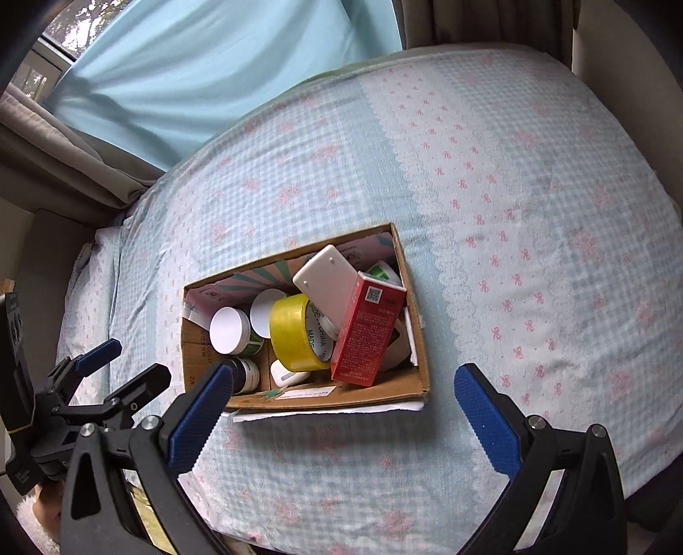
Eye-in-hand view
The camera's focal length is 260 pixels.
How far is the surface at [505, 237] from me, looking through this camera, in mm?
302
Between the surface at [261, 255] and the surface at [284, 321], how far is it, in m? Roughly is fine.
0.19
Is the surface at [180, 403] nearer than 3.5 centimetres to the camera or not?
No.
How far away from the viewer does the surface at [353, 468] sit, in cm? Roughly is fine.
29
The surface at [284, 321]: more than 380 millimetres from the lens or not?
No.
